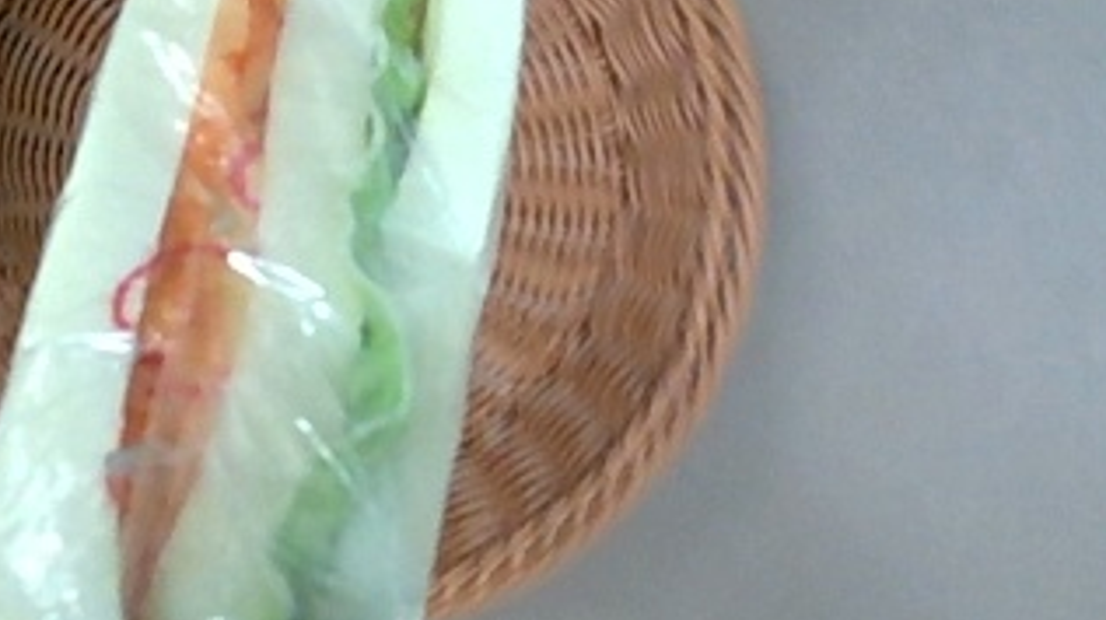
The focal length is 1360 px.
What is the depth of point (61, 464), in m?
0.124
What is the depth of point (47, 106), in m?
0.455
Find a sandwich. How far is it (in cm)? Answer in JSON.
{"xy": [204, 530], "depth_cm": 12.3}
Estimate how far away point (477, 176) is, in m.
0.149
